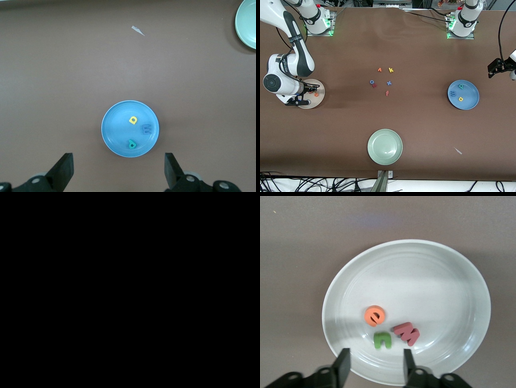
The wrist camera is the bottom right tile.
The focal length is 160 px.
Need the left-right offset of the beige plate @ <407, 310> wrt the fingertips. 3.5 centimetres to the right, approximately.
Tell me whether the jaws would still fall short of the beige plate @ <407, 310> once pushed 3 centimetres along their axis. yes
